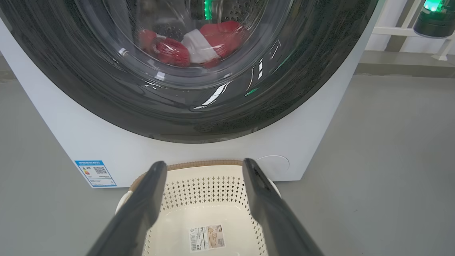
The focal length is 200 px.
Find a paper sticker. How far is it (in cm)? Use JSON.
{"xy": [206, 236], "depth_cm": 44.6}
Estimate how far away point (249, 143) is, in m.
0.435
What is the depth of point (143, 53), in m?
0.374
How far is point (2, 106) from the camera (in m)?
0.845
